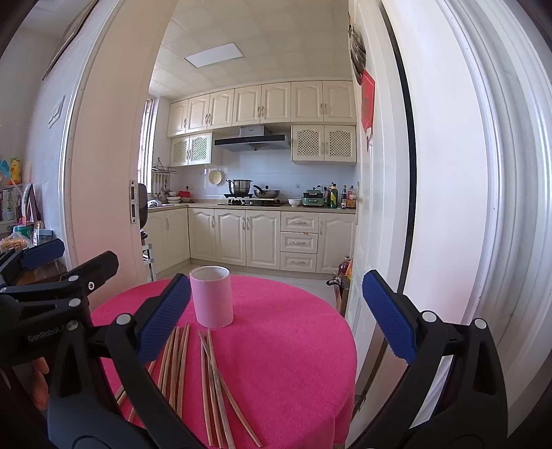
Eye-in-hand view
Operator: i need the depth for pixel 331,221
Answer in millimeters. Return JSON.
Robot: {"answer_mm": 2130}
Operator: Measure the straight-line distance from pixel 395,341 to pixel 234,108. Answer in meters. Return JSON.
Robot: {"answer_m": 2.76}
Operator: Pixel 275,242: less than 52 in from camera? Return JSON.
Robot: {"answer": false}
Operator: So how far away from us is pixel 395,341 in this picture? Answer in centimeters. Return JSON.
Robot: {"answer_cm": 7}
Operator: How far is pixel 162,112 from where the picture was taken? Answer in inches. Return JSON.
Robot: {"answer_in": 98}
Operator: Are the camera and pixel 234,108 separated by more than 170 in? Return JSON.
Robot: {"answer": false}
